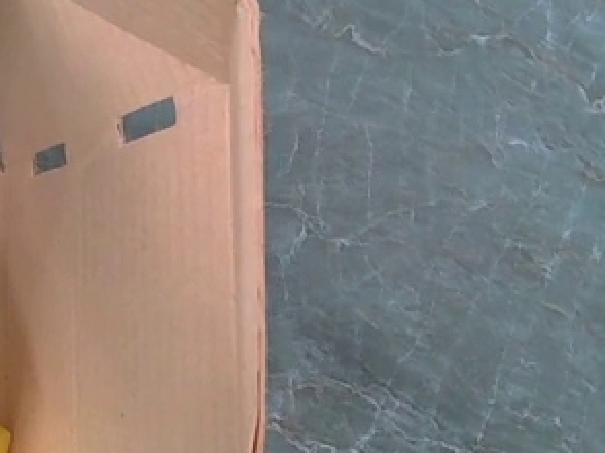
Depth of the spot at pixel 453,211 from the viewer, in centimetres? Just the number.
26.4
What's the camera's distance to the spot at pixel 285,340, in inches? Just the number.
9.4
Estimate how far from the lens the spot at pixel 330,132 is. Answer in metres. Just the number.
0.260
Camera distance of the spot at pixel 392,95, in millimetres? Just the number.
269
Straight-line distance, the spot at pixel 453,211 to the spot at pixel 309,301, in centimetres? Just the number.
5.8
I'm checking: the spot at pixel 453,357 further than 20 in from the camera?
No.
